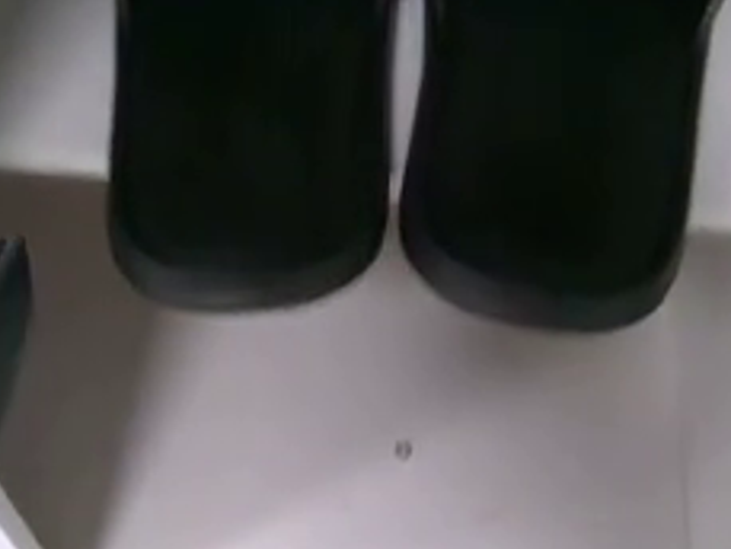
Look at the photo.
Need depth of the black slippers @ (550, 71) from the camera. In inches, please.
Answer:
11.8 in
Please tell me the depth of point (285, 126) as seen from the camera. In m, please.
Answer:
0.298 m
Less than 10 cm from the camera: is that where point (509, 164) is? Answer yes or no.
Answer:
No
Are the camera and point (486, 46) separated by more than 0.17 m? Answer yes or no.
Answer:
Yes
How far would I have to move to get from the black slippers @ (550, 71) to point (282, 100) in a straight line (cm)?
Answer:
7.6 cm
